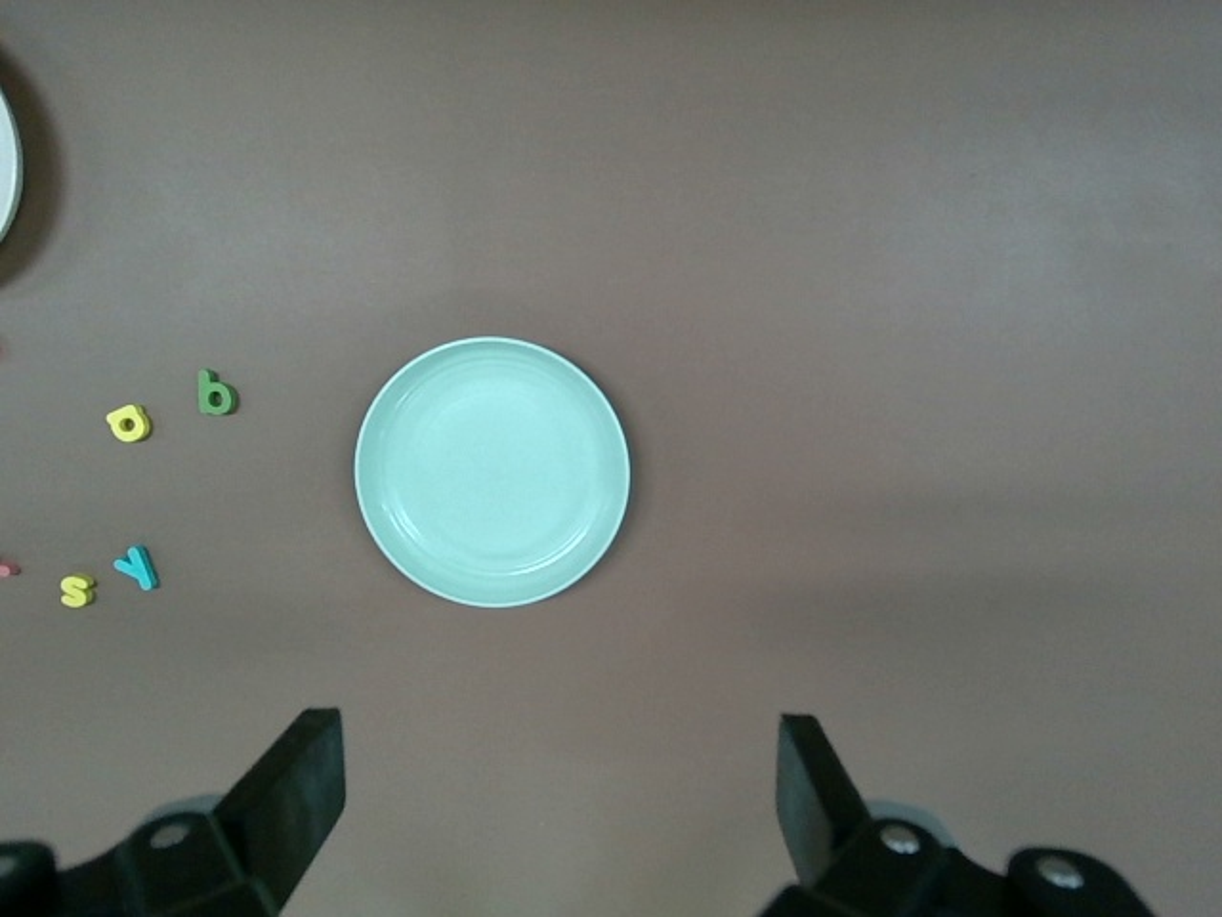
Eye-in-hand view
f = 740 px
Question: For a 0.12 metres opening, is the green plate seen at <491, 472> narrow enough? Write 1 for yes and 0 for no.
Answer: 0

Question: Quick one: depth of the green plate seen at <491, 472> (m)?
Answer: It's roughly 0.555 metres from the lens.

